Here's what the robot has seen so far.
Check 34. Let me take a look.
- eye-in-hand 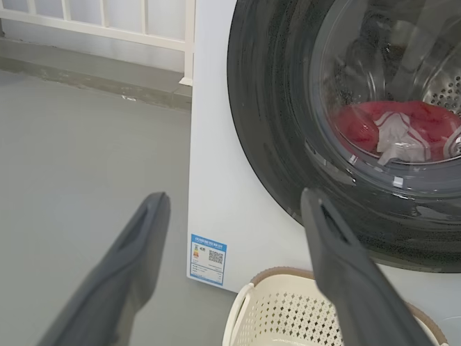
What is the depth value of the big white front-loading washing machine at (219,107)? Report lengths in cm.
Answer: about 43.4 centimetres
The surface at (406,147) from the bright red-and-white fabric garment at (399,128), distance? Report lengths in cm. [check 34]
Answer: about 2.9 centimetres
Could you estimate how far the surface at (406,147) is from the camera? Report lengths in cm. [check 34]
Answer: about 48.7 centimetres
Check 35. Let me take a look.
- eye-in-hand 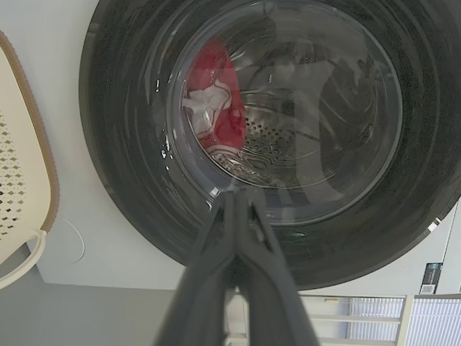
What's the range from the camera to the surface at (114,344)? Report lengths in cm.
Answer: about 90.2 centimetres
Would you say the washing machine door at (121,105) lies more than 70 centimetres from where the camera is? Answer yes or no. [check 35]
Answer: no
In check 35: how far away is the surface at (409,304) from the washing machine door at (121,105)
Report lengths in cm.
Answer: about 142.7 centimetres
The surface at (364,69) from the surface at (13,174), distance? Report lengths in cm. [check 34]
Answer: about 86.3 centimetres
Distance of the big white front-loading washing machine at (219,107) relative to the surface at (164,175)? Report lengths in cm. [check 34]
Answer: about 52.1 centimetres
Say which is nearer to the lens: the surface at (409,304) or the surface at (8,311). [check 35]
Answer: the surface at (8,311)
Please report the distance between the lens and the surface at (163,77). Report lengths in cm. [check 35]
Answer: about 37.6 centimetres
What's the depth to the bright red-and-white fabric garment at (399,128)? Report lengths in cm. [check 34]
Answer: about 48.7 centimetres
